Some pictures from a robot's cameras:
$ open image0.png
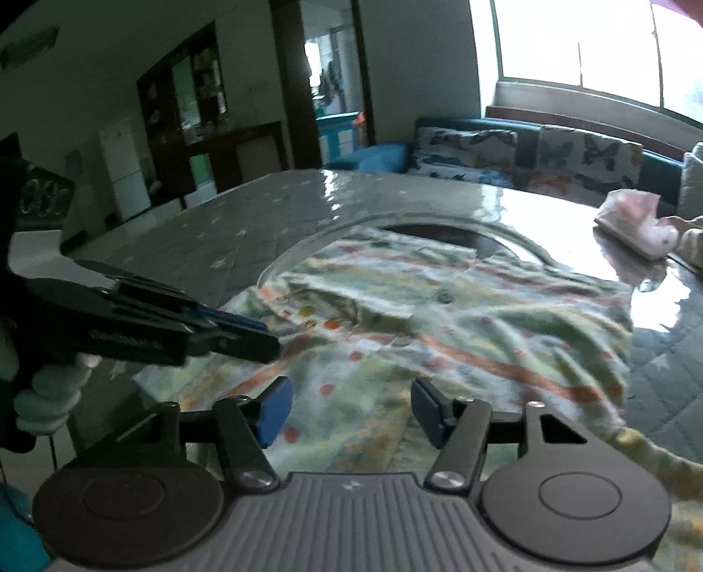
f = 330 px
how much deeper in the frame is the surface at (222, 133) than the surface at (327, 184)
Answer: approx. 195.2 cm
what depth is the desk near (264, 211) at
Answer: approx. 54.8 cm
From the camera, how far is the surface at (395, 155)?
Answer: approx. 170.0 cm
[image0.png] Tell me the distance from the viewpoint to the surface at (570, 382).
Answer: approx. 17.6 cm
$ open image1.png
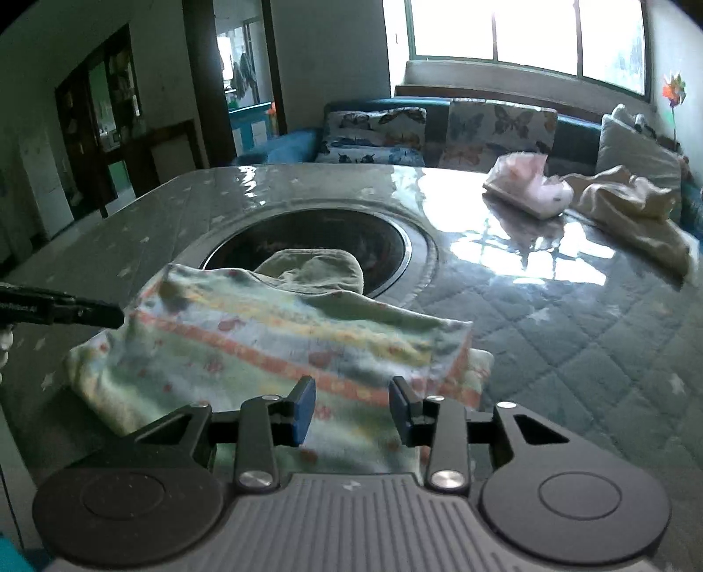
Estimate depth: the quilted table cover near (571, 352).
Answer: approx. 20.5 cm
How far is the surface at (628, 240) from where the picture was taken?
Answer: approx. 31.5 cm
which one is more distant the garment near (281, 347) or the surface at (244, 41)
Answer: the surface at (244, 41)
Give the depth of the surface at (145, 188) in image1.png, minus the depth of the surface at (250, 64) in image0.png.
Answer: 36.9 cm
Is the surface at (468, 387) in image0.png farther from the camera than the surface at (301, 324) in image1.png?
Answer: nope
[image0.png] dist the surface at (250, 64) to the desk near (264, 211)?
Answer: approx. 282.7 cm
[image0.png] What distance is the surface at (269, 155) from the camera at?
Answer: approx. 276.2 cm
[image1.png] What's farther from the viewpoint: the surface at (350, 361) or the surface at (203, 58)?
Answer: the surface at (203, 58)
